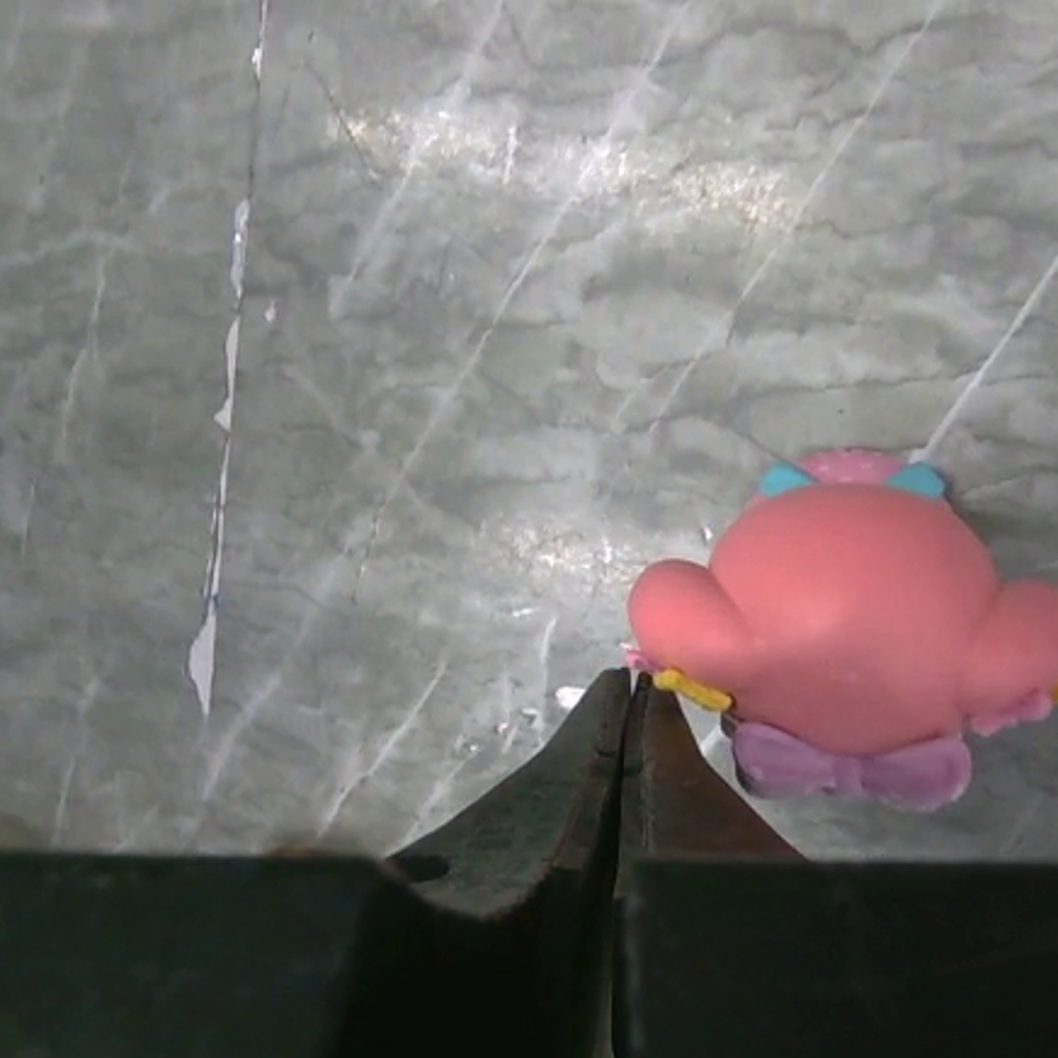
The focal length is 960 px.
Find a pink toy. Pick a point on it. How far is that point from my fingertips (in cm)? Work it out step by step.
Where the fingertips would meet: at (633, 695), depth ~ 14.9 cm
Pink toy: at (855, 632), depth ~ 11.6 cm
Forward = object depth - fingertip depth = 11.6 - 14.9 = -3.3 cm
Right of the fingertips ~ 2.8 cm
Down from the fingertips ~ -1.2 cm
Distance = sqrt(forward**2 + right**2 + down**2) = sqrt((-3.3)**2 + 2.8**2 + (-1.2)**2) = 4.5 cm
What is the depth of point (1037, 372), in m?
0.15
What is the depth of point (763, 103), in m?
0.15
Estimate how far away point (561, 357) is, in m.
0.17
